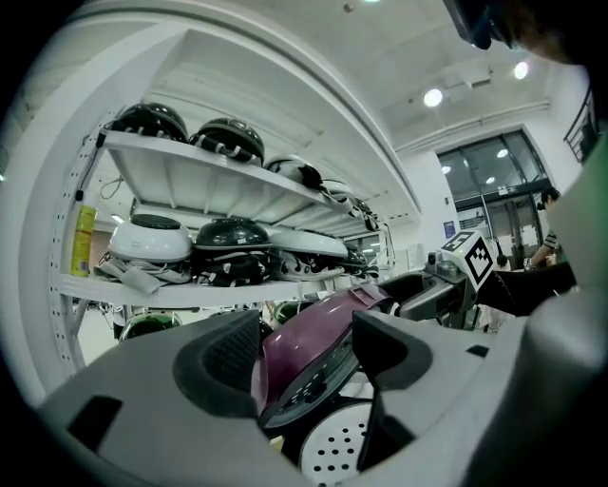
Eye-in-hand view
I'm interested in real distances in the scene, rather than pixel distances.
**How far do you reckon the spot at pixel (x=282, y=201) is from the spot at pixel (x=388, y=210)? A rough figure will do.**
146 inches

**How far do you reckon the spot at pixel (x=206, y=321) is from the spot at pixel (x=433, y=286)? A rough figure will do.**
10 inches

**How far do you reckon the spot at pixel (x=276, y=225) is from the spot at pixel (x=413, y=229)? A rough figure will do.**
172 inches

